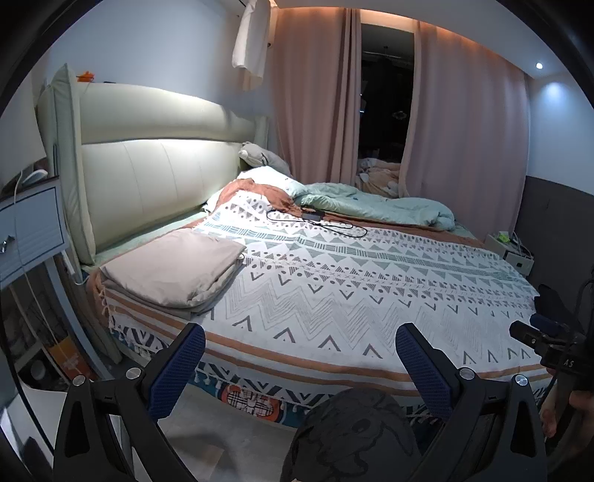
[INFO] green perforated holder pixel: Not in this picture
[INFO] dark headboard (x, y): No dark headboard in this image
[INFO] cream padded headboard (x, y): x=156, y=178
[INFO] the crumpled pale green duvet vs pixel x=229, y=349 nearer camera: Pixel x=229, y=349
